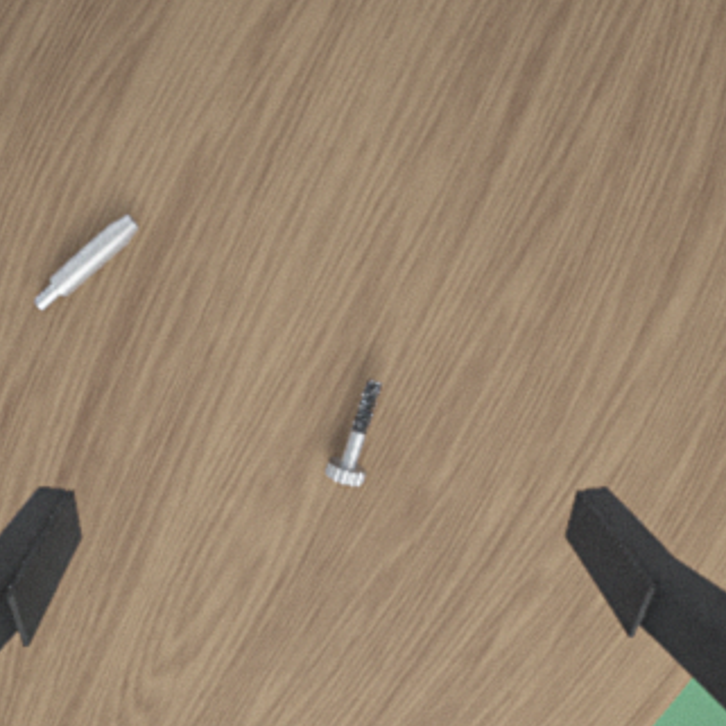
To line the hand up with the plug, how far left or right, and how far up or down? Answer: Left: 7.7cm / up: 4.0cm.
Relative to the TCP, is the point at (80, 365) off to the right? Answer: Nope.
Q: fingertip offset to the point at (347, 243) in gripper frame? Answer: Right: 1.1cm / up: 4.4cm / forward: 9.8cm.
How far is the bolt from where the fingertips are? Answer: Roughly 8.1cm.
does the point at (589, 157) fall within 20cm of gripper tips Answer: Yep.
Distance the end effector must still advance to come level with the plug? Answer: Roughly 9.1cm.
